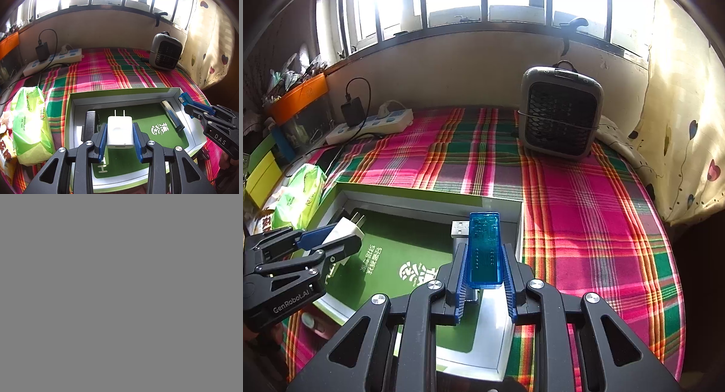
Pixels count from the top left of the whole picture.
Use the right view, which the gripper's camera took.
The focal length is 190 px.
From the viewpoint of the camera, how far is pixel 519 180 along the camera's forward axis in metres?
0.235

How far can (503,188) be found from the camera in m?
0.226

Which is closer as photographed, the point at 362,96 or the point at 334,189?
the point at 334,189

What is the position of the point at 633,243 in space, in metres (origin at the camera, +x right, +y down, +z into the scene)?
(0.181, 0.049, 0.165)

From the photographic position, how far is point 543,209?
0.204 metres

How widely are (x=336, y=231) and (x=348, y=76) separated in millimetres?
528

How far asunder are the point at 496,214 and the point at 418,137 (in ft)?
0.862

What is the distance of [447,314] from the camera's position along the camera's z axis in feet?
0.205

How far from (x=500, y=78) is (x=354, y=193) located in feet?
1.225

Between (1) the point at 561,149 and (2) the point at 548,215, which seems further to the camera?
(1) the point at 561,149

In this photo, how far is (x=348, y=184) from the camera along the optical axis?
192mm

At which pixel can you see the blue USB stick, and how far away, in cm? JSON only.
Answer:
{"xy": [484, 249], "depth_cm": 11.2}

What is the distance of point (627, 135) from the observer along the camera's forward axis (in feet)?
1.096

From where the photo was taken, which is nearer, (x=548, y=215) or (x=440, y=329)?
(x=440, y=329)

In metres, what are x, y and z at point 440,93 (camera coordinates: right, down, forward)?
(-0.104, -0.271, 0.398)

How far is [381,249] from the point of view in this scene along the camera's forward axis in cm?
17.0

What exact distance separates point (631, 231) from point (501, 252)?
0.612 feet

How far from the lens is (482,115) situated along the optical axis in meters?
0.371
